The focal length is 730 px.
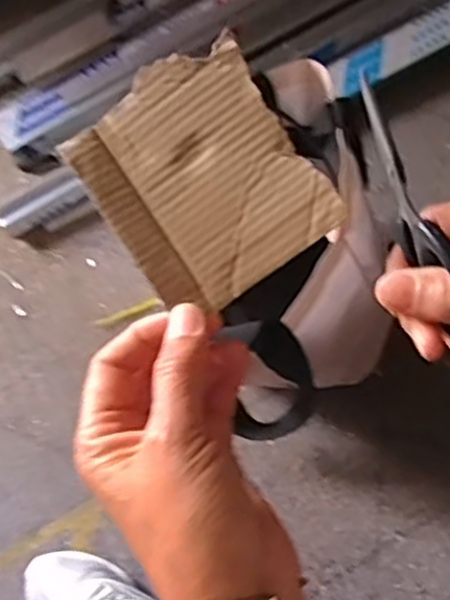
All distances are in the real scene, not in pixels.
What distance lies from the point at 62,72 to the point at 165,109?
91.1 centimetres

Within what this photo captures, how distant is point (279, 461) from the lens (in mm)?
870

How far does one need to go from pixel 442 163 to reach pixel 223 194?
781 mm

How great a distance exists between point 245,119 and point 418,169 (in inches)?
29.33

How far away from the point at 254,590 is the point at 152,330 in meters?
0.122

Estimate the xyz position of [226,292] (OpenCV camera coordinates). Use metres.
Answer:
(0.001, -0.003, 0.321)

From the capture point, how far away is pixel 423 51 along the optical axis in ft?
3.527

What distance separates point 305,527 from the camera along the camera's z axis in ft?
2.690

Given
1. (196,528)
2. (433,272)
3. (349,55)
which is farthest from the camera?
(349,55)

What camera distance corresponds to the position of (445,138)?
1042 millimetres

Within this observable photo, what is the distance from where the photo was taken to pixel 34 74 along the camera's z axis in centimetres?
117.3

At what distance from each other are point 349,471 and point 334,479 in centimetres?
2.0

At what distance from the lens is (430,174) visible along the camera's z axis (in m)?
1.003

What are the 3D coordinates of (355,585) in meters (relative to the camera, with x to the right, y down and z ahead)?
(0.145, 0.316, 0.786)

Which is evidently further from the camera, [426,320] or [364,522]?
[364,522]

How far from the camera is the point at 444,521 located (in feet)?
2.656

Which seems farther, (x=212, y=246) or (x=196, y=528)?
(x=212, y=246)

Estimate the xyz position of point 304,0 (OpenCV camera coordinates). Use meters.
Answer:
(0.128, -0.477, 1.178)

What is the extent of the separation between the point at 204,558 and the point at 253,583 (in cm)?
2.2

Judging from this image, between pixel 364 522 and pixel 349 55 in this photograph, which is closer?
pixel 364 522

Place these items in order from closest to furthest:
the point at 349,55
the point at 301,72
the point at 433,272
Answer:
1. the point at 433,272
2. the point at 301,72
3. the point at 349,55

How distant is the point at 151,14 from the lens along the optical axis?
1.146 metres

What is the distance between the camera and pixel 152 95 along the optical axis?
0.324m
